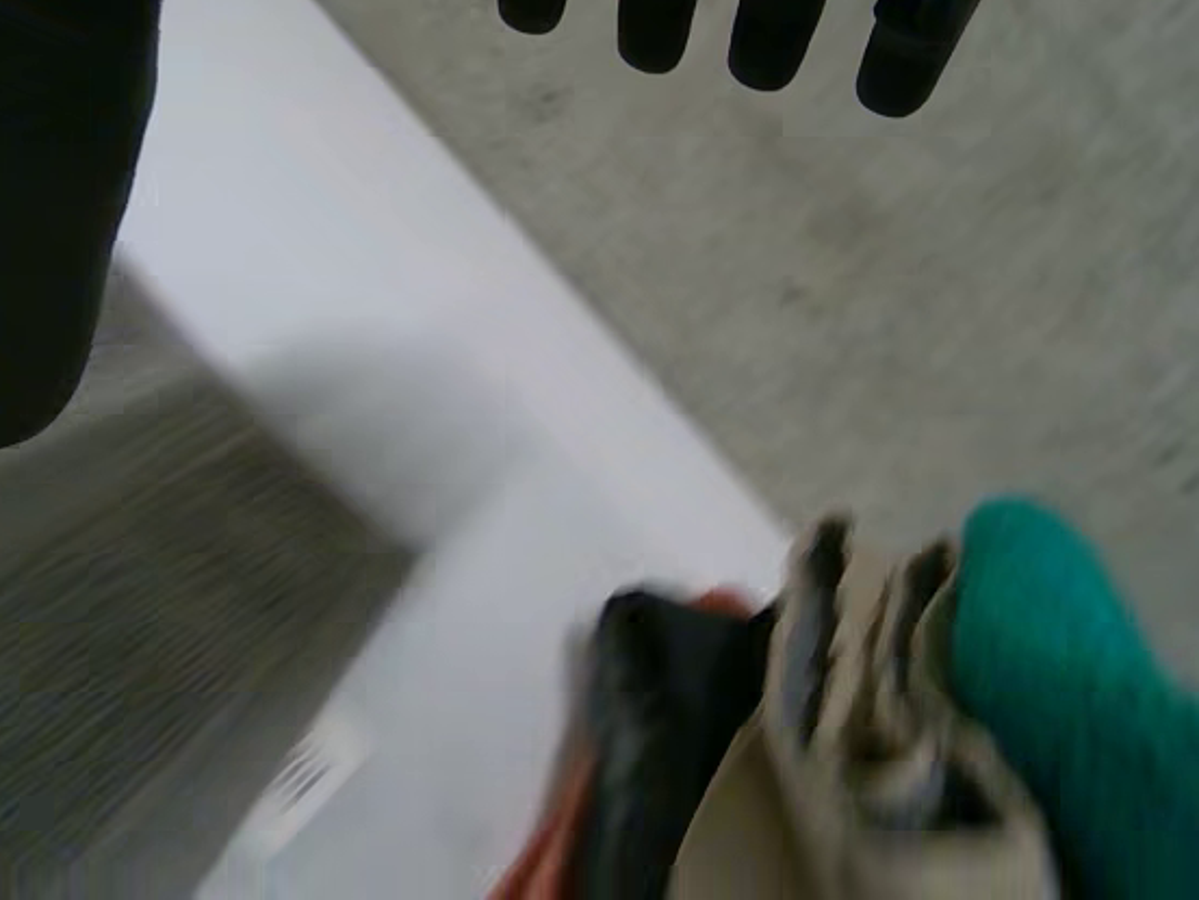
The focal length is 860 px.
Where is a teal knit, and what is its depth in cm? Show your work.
Location: (1056, 671)
Edge pixels: (1007, 754), (1154, 659)
Apparent span = √((1154 - 1007)² + (754 - 659)²) = 175 px
Real span ≈ 3.3 cm
Distance from the camera = focal length · real span / apparent span = 860 · 3.3 / 175 = 16.2 cm
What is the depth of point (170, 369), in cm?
26.6
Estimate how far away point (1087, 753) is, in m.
0.151
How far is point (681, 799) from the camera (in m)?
0.213
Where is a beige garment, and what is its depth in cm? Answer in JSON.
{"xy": [859, 790], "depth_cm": 16.6}
